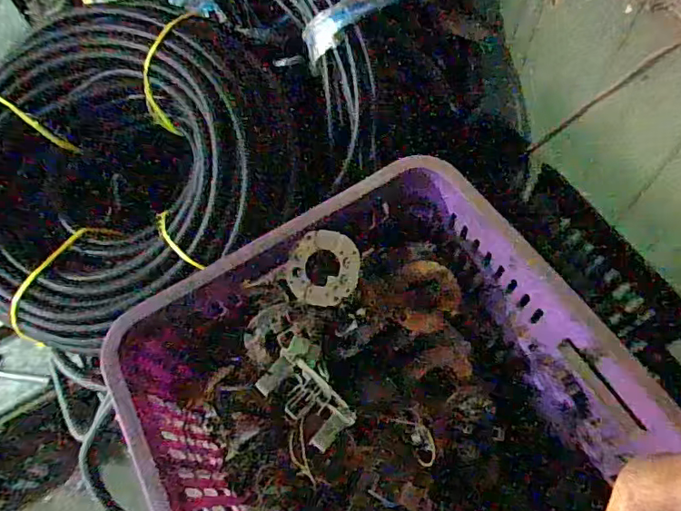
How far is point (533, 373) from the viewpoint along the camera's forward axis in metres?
0.54

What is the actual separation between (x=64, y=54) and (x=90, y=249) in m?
0.24

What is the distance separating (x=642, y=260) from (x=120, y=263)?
615 millimetres

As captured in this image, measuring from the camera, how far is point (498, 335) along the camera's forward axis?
1.785ft

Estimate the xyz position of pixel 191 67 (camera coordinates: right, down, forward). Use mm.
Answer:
(-159, -200, 555)

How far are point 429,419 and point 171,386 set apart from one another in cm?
26.1

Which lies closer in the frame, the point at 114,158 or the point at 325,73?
the point at 325,73

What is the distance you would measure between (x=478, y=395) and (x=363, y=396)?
4.88 inches

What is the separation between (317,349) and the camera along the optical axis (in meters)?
0.49

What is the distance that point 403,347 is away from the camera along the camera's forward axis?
0.53m

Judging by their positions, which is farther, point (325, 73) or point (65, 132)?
point (65, 132)

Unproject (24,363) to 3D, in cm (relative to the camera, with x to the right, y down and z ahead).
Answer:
(-121.6, 41.8, 203.2)

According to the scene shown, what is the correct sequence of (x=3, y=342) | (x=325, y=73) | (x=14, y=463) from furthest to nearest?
(x=14, y=463), (x=3, y=342), (x=325, y=73)

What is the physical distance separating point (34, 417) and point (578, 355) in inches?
96.28

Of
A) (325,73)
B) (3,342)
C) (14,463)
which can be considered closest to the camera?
(325,73)

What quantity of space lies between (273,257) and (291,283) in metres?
0.04

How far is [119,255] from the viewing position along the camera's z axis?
2.244 feet

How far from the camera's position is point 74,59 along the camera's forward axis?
646 millimetres

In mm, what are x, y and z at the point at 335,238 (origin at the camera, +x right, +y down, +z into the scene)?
(-4, -16, 492)

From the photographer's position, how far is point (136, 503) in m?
0.81

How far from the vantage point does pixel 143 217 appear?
71.4 centimetres

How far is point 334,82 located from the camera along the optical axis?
514 millimetres
